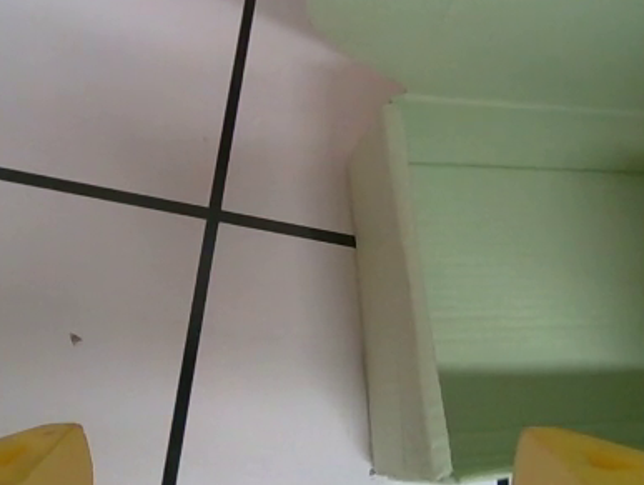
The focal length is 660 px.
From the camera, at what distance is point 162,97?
8.27 inches

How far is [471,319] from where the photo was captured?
0.218 metres

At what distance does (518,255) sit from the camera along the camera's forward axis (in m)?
0.229

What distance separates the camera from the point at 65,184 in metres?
0.194

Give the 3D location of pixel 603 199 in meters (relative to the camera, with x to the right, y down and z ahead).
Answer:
(0.103, -0.016, 0.245)

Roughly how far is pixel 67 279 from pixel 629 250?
0.192 meters

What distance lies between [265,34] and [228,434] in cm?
13.3

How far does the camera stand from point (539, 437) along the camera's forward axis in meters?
0.089

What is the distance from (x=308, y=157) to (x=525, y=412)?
10.7cm

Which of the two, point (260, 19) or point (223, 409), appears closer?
point (223, 409)

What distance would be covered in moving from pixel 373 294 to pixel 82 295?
0.085 metres

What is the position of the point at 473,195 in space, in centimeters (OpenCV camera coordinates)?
(5.3, -1.6, 23.2)

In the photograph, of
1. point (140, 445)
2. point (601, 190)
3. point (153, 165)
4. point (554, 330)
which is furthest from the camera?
point (601, 190)

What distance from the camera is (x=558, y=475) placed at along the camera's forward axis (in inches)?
3.25

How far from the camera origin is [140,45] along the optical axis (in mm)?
213

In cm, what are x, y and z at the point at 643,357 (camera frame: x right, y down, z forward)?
(11.0, 3.9, 23.0)

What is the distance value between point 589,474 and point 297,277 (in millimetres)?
134

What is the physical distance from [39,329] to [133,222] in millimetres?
41

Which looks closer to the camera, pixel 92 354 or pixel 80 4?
pixel 92 354

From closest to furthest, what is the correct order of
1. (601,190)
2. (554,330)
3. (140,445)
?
(140,445)
(554,330)
(601,190)

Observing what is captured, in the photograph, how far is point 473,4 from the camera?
0.505 ft

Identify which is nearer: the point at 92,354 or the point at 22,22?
the point at 92,354

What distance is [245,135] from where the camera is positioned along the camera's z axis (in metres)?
0.214
